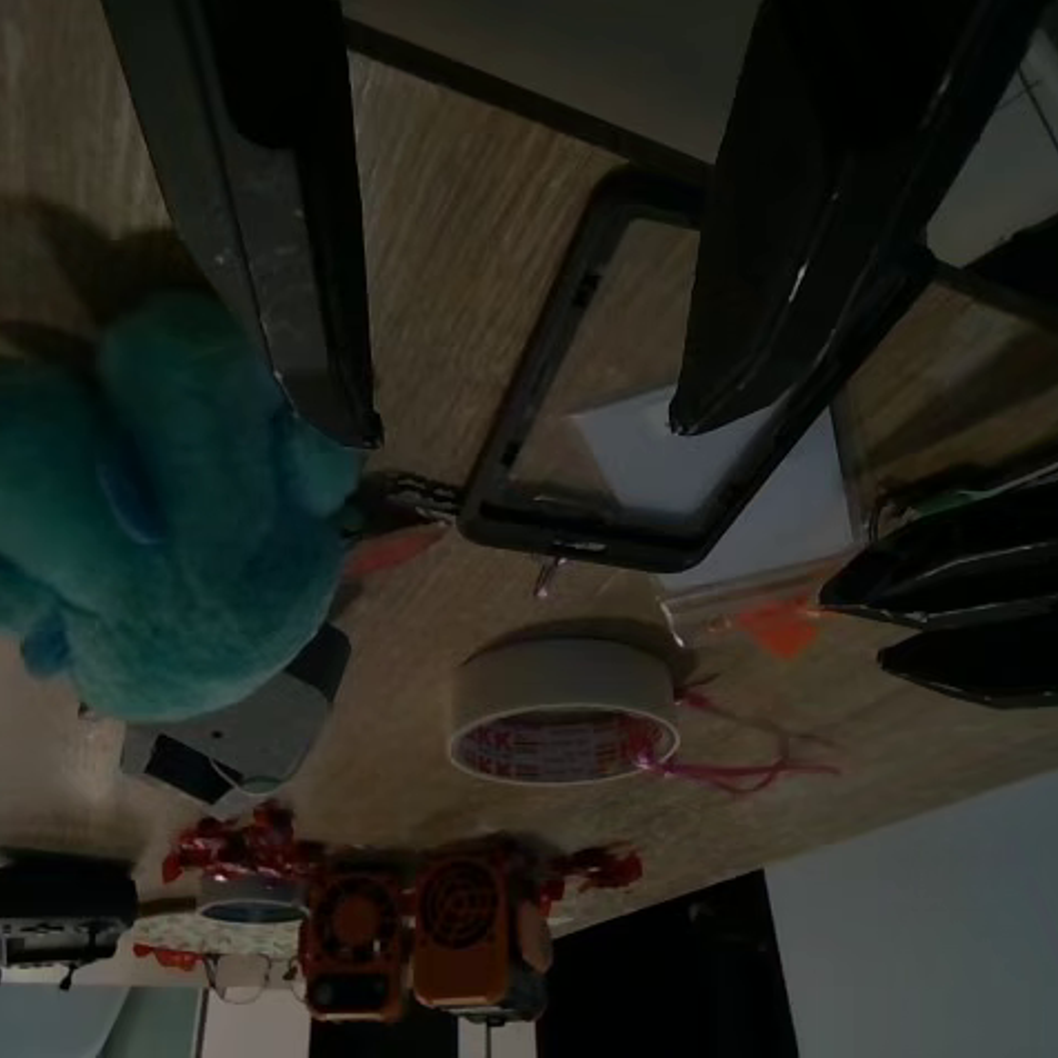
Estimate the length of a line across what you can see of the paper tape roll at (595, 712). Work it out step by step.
Actual size: about 8.7 cm
Opposite edges: (452, 712), (674, 712)
Size in pixels = 674 - 452 = 222 px
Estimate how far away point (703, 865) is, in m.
0.62
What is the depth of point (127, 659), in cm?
19.1
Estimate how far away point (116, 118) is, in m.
0.15
